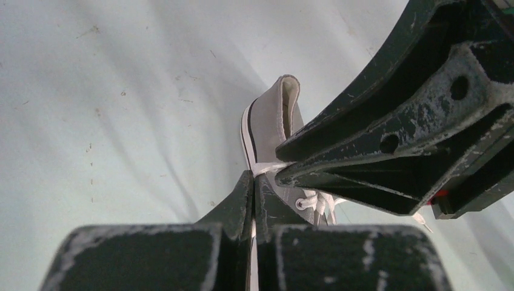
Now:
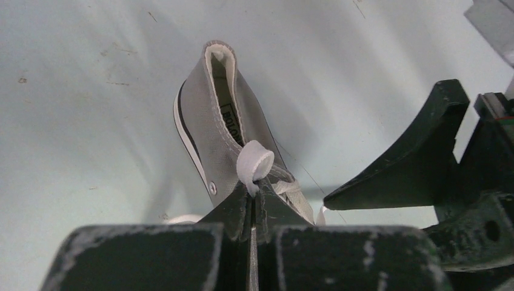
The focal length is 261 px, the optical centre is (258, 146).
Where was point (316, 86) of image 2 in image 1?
hidden
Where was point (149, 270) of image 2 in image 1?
on the gripper
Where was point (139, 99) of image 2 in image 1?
[199, 113]
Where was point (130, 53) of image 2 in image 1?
[196, 79]
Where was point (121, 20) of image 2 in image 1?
[191, 55]
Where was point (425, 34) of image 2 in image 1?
hidden
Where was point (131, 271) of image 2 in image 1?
on the gripper
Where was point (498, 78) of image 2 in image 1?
hidden
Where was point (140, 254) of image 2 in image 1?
on the gripper
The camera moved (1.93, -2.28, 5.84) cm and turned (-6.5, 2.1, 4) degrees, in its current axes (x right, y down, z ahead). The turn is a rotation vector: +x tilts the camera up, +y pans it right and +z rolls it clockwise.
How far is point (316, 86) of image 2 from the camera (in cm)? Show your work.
Match in image 1: hidden, so can't triangulate
Depth by eye ≈ 26.8 cm
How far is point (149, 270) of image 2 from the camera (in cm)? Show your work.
Match in image 1: it moves with the camera, so can't triangulate
Depth by eye ≈ 3.1 cm
